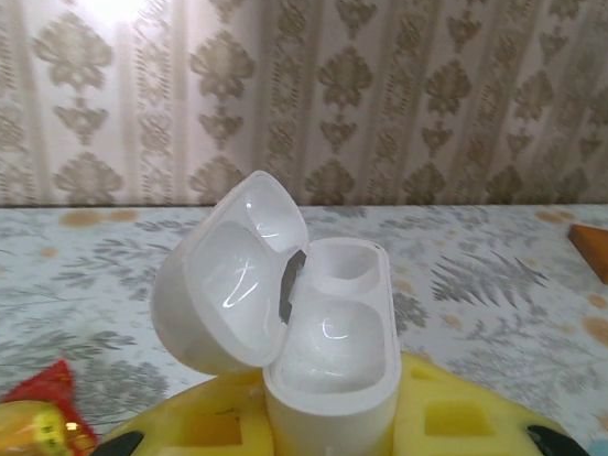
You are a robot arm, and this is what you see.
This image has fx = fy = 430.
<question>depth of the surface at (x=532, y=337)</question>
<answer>About 0.370 m.</answer>
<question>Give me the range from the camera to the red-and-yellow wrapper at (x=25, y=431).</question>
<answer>About 0.229 m.</answer>
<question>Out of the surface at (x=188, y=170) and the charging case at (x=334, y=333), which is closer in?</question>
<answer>The charging case at (x=334, y=333).</answer>
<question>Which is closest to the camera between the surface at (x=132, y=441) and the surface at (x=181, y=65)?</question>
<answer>The surface at (x=132, y=441).</answer>
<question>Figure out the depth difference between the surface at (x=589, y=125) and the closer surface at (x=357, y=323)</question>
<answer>About 0.552 m.</answer>
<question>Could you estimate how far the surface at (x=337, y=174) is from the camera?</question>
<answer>About 0.561 m.</answer>
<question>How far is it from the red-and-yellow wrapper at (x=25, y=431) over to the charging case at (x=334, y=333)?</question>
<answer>About 0.232 m.</answer>
